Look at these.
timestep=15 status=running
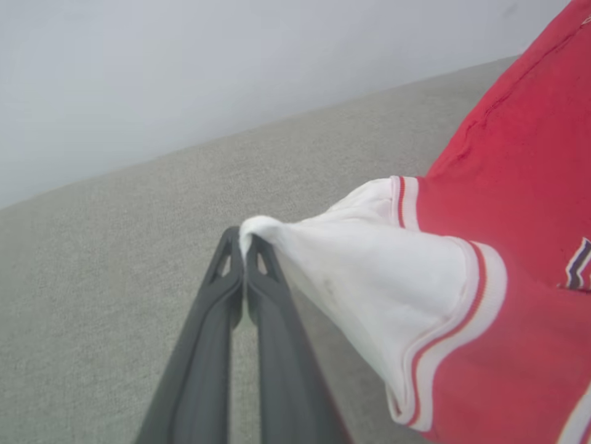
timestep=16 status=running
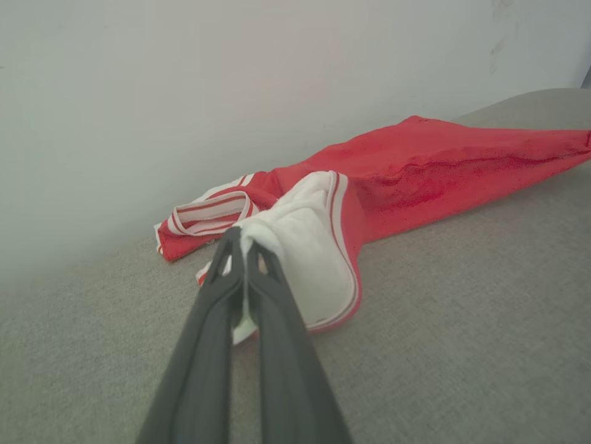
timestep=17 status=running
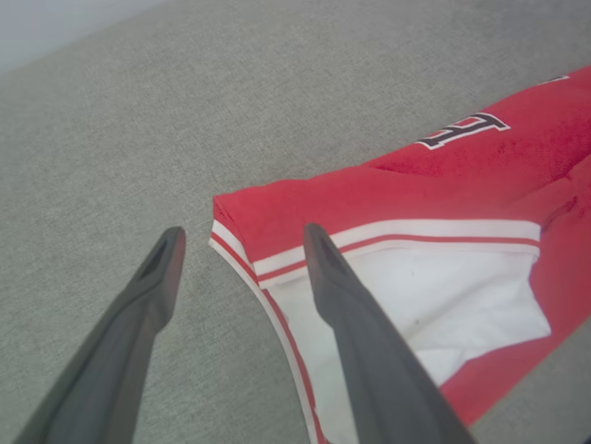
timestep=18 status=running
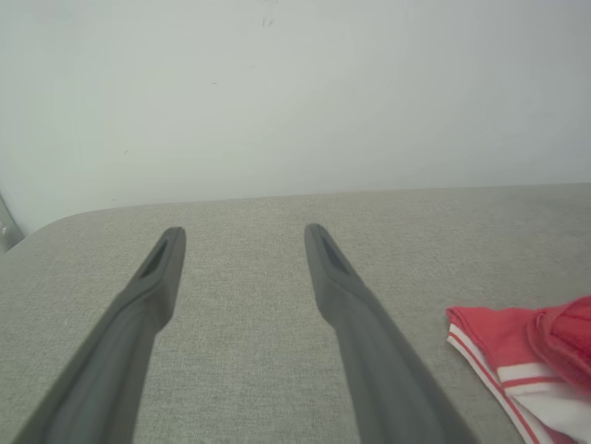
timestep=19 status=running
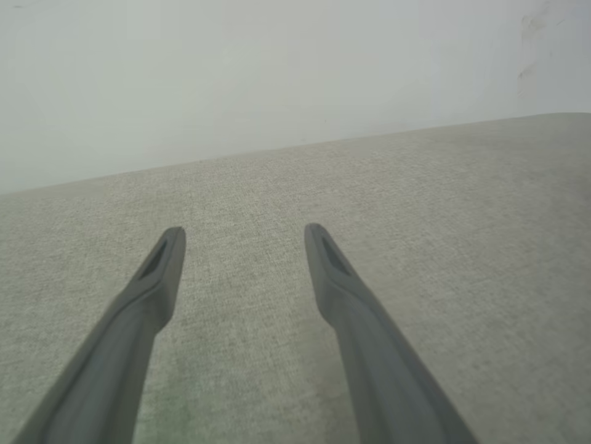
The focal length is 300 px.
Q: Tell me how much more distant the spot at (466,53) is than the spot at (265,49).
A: 120 millimetres
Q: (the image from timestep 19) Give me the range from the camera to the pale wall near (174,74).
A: 400 millimetres
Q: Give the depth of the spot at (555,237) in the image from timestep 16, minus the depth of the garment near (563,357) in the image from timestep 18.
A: 60 millimetres
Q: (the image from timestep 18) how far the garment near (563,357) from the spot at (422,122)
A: 511 millimetres
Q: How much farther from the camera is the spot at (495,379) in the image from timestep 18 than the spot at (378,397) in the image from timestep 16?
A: 43 millimetres
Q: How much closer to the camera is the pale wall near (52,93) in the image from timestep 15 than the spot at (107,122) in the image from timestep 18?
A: 144 millimetres
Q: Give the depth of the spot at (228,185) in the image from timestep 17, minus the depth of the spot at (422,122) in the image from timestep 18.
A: -399 millimetres
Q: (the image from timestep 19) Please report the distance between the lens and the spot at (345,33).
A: 454 millimetres
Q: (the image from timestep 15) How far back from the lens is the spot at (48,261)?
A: 261 millimetres
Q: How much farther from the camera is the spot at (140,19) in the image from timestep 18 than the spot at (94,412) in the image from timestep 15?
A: 307 millimetres
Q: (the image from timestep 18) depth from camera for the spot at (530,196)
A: 439 millimetres
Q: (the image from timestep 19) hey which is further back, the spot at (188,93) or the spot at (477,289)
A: The spot at (188,93)
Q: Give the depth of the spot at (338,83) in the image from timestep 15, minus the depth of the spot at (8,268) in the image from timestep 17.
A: 431 millimetres
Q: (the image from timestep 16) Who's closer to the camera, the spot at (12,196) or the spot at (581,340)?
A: The spot at (581,340)
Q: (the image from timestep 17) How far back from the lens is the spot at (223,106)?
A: 236 millimetres
